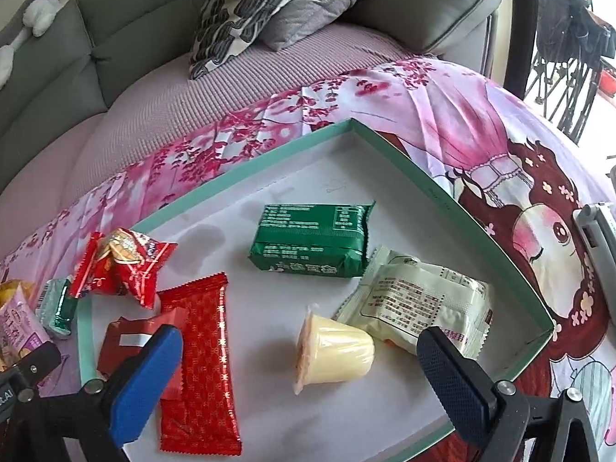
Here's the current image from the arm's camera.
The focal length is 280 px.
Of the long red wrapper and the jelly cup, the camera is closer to the jelly cup.
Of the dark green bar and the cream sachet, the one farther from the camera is the dark green bar.
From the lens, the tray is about 16.4 cm away.
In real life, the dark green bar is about 7.1 cm long.
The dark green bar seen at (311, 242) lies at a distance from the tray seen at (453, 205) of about 9.7 cm.
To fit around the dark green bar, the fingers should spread 4.6 cm.
